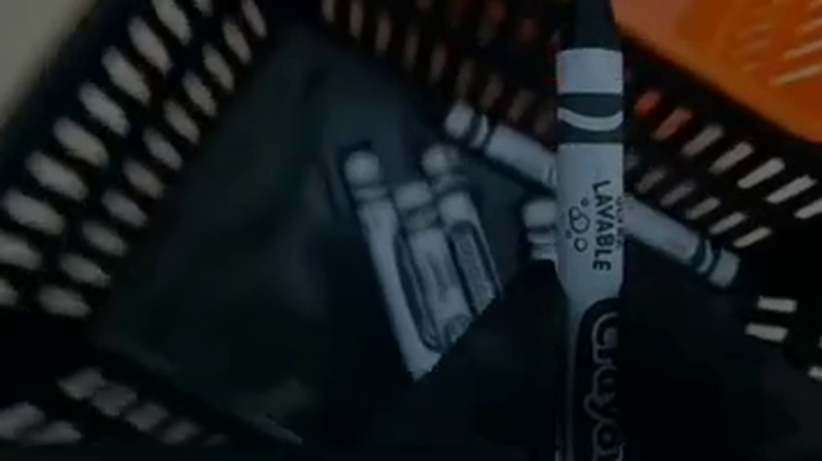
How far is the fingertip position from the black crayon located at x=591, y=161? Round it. 0.03 m
